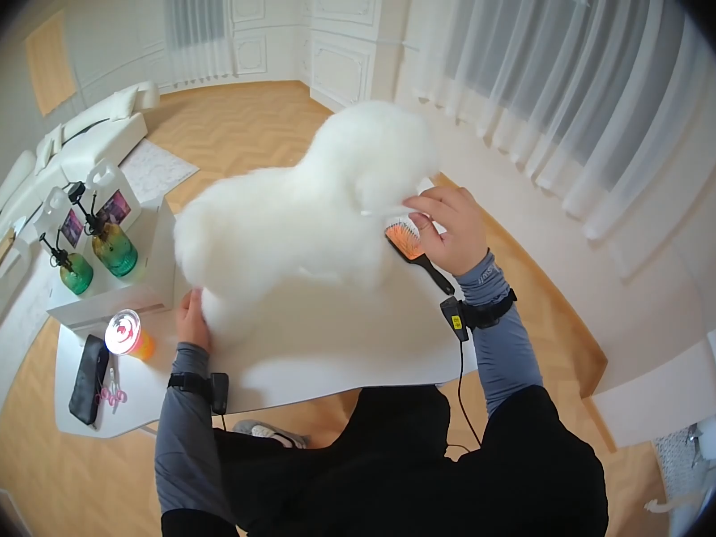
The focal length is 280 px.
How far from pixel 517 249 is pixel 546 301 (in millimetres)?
399

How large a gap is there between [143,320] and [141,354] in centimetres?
10.1

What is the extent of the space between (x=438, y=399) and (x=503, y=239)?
1405mm

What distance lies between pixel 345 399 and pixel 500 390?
936mm

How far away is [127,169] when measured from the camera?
7.110 feet

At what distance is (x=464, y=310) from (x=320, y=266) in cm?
23.5

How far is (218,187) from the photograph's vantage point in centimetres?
33.0

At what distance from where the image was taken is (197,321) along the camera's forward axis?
1.352 ft

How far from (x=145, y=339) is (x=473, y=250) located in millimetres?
601

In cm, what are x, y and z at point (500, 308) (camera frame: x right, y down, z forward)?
(20.1, 5.6, 34.8)

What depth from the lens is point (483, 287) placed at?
355mm

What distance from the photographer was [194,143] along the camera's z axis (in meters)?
2.275

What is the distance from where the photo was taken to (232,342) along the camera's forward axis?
1.460ft

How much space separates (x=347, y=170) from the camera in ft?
1.060

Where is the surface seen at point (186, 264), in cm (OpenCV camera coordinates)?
(-23.3, -0.6, 32.5)

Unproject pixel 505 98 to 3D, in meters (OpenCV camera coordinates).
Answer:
(0.869, -1.000, 1.214)

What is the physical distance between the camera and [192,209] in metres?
0.315

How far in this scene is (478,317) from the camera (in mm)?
369
